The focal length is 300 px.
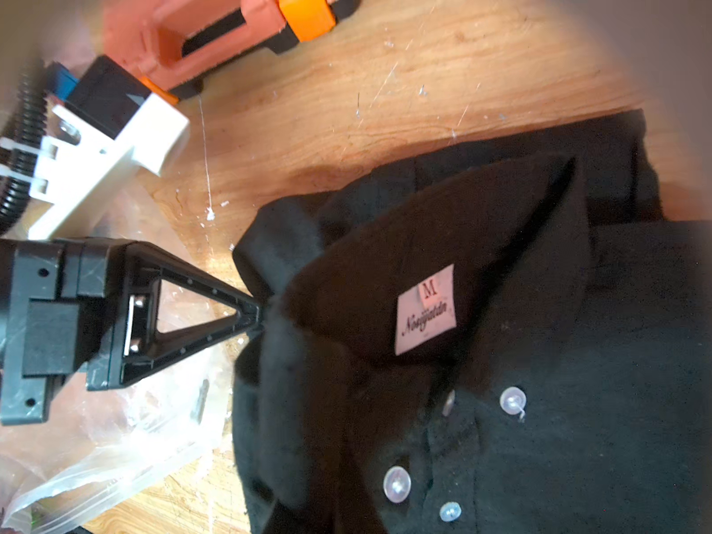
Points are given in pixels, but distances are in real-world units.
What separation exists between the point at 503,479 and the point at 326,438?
14.3 centimetres

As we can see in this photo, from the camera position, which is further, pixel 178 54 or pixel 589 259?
pixel 178 54

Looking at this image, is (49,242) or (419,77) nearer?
(49,242)

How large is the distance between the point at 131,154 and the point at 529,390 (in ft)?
0.76

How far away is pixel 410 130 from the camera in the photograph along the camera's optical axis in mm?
235

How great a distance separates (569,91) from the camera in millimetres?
205

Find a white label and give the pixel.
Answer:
[426, 309]

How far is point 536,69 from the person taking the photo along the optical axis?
211 mm

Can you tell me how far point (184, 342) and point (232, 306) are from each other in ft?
0.11

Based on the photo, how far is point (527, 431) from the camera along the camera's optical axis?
164 mm

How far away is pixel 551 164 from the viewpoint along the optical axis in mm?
165

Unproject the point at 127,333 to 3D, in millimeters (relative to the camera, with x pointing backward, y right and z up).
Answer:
(-142, -118, -32)

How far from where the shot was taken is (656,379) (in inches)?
6.33

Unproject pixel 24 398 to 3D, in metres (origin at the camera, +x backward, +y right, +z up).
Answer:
(-0.112, -0.140, -0.052)

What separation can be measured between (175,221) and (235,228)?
0.09m

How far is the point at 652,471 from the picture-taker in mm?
159

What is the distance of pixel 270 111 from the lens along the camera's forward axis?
278mm

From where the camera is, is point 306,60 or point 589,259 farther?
point 306,60
